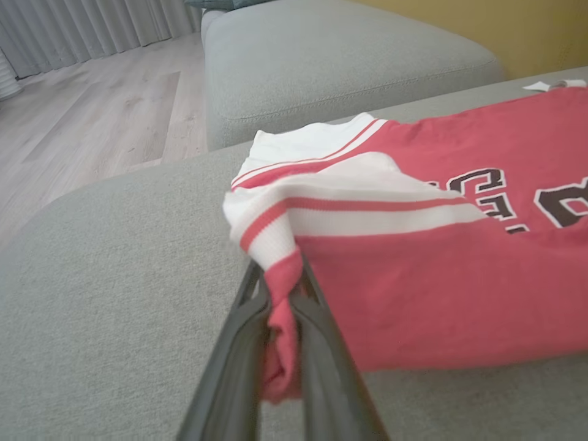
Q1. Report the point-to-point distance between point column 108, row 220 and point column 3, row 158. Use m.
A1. Approx. 1.74 metres.

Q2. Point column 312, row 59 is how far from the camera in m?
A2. Approx. 0.57 metres.

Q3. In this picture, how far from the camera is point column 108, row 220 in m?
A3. Approx. 0.28 metres.

